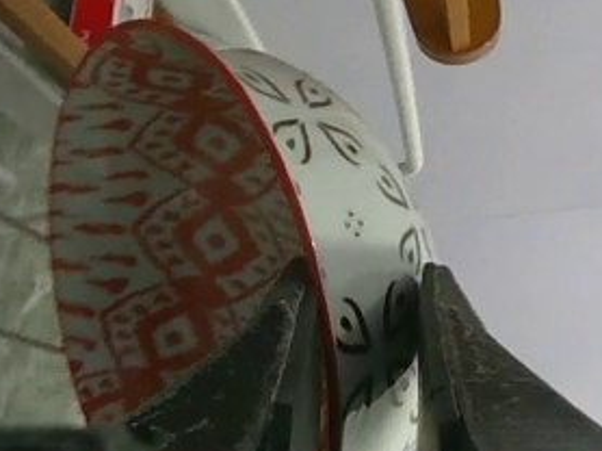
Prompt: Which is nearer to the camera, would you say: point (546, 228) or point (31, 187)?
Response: Point (31, 187).

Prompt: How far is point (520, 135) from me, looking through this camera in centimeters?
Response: Roughly 80.9 cm.

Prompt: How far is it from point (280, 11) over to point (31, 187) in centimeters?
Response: Roughly 33.3 cm.

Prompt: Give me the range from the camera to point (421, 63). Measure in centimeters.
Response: Roughly 67.0 cm.

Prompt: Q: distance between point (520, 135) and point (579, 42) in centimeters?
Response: Roughly 17.8 cm.

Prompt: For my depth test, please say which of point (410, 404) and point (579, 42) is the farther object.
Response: Point (579, 42).

